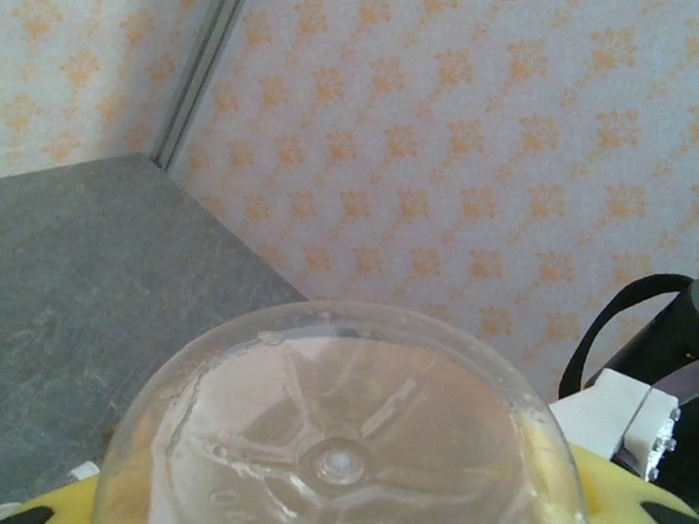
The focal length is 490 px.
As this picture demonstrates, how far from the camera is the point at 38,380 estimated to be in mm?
466

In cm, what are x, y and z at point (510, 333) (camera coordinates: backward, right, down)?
(-74.9, 24.7, 11.1)

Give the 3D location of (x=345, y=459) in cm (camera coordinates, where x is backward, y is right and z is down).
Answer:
(-6.7, -0.1, 2.8)

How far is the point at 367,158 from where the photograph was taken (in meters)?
0.743

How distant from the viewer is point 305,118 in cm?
75.9

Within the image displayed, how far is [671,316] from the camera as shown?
160 mm

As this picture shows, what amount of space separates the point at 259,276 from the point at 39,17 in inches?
16.98

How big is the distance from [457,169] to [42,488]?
1.994 ft

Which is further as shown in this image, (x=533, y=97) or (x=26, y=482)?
(x=533, y=97)

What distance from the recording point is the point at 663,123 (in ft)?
1.934

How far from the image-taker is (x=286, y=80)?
750 mm

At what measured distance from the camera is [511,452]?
6.7cm

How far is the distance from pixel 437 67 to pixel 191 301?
18.23 inches

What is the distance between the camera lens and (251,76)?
0.769 meters

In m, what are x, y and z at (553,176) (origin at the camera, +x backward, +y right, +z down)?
(-0.654, 0.273, -0.114)

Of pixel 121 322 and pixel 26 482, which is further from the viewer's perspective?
pixel 121 322

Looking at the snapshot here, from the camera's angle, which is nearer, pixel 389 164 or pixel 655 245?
pixel 655 245

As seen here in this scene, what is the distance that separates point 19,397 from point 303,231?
485 millimetres

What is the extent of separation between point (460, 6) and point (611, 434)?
645mm

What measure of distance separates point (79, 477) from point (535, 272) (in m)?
0.607

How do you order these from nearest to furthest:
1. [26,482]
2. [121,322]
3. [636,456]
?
[636,456] → [26,482] → [121,322]

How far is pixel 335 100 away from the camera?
0.731m

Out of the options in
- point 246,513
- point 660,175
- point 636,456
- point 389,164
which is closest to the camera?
point 246,513
